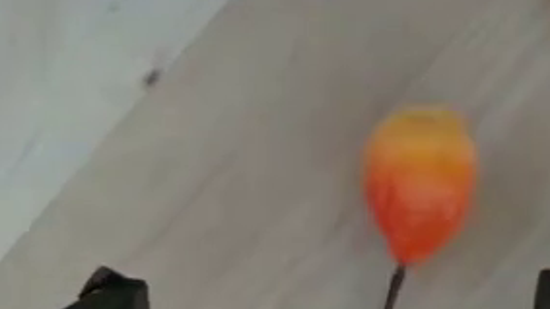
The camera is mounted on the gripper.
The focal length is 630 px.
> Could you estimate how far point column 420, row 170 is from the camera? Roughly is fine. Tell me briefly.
Approximately 5 inches.
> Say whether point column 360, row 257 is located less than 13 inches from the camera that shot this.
yep
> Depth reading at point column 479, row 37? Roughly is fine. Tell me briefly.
Approximately 6 inches.
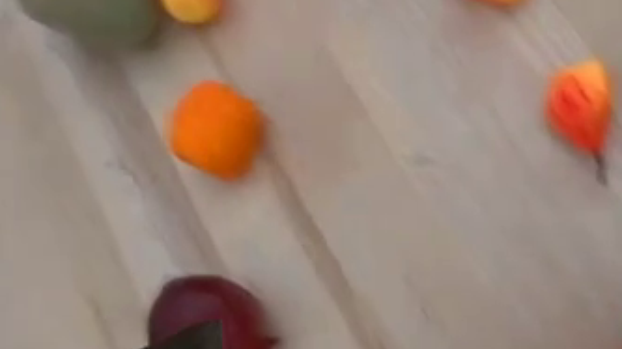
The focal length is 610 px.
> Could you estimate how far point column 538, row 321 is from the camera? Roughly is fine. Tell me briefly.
Approximately 9 inches.
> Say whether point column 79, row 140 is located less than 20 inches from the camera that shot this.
yep
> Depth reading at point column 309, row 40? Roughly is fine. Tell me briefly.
Approximately 12 inches.
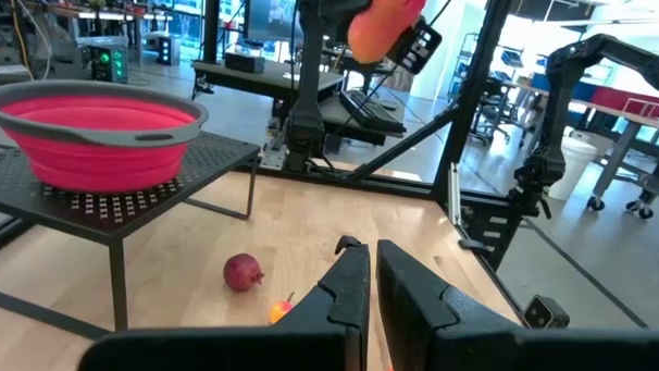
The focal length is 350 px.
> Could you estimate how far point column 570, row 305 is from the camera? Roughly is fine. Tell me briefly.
Approximately 77 inches.
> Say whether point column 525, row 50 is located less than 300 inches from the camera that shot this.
yep
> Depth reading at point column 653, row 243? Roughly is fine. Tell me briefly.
Approximately 117 inches.
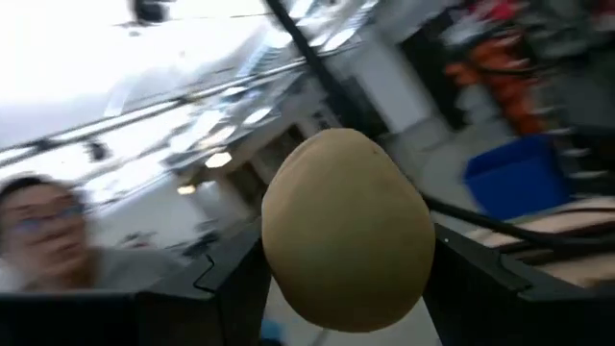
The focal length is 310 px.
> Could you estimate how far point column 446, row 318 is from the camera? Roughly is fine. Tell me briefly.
Approximately 3 inches.
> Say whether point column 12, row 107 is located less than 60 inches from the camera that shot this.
nope
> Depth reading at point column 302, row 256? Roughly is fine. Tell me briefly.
Approximately 3 inches.
